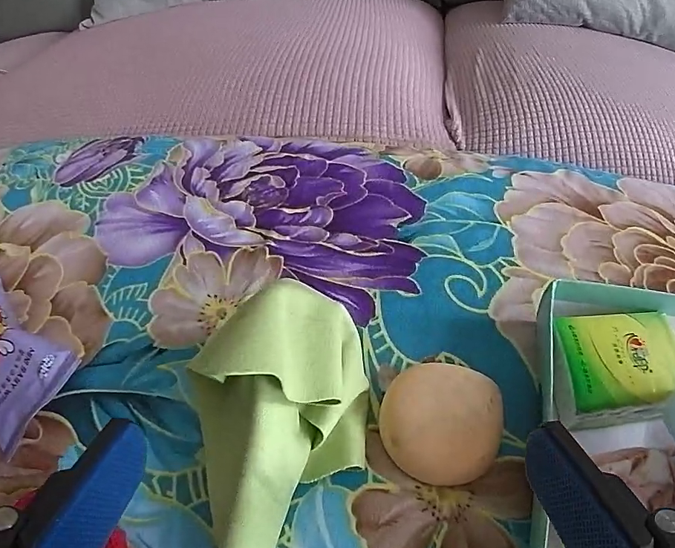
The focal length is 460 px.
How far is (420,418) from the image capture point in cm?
16.1

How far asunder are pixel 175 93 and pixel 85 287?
0.24 meters

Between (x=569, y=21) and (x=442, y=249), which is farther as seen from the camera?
(x=569, y=21)

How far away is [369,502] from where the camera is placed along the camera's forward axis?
0.508ft

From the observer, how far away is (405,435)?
0.16 metres

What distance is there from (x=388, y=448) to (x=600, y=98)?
40.1cm

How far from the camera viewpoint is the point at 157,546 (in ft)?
0.46

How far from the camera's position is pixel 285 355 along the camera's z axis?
5.60 inches

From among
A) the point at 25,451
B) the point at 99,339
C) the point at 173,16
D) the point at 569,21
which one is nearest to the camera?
the point at 25,451

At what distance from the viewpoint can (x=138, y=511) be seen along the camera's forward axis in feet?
0.49

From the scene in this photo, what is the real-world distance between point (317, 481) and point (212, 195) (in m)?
0.19

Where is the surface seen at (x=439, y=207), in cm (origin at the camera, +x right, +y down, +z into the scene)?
(6.0, -3.9, 26.0)

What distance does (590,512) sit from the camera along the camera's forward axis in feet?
0.23

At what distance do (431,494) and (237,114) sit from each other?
0.32 metres

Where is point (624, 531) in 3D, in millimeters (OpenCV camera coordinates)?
(52, 45, 60)

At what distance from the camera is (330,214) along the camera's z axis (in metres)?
0.26

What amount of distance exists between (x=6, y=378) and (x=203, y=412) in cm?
11.4

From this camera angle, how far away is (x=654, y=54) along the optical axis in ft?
1.52

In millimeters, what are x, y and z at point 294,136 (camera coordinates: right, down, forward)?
(-33, -106, 340)

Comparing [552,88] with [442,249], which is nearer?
[442,249]

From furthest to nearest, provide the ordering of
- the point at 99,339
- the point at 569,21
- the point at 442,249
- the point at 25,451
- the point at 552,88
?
the point at 569,21
the point at 552,88
the point at 442,249
the point at 99,339
the point at 25,451

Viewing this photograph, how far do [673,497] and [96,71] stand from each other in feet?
2.08

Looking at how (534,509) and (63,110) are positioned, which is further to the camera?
(63,110)
